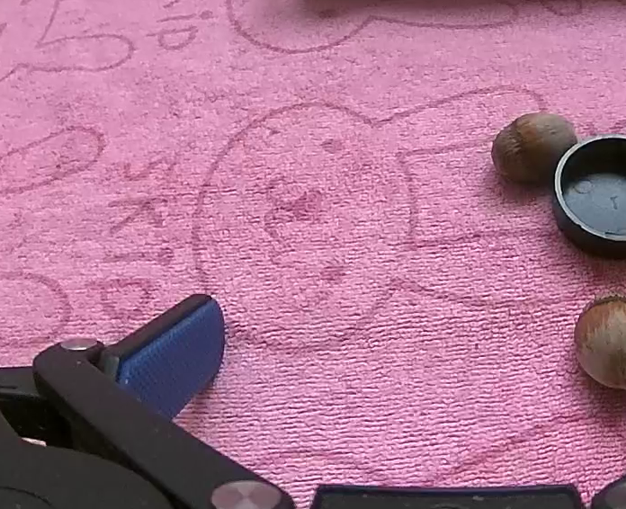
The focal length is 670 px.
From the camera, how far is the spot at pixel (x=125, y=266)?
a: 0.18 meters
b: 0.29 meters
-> a: 0.18 meters
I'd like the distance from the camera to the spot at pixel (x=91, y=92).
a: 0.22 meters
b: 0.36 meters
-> a: 0.22 meters
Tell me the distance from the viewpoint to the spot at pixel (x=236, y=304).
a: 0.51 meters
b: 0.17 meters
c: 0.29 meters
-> b: 0.17 meters
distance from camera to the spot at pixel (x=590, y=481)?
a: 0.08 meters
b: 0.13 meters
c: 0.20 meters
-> b: 0.13 meters
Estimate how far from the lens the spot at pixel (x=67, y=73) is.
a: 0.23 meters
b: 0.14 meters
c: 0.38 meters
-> a: 0.23 meters
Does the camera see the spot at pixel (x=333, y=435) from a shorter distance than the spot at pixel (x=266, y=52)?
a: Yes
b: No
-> a: Yes
